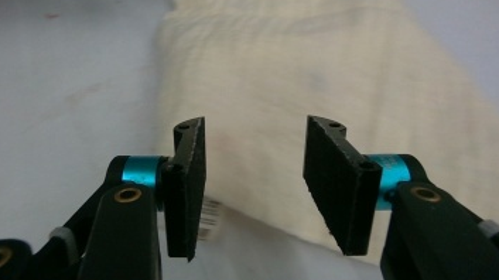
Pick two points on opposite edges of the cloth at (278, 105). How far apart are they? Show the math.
Real span ≈ 19.6 cm
Edges: (160, 105), (491, 105)
Span in the image = 491 - 160 = 331 px
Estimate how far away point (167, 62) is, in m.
0.21
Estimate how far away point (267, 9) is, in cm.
23.2
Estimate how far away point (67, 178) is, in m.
0.17
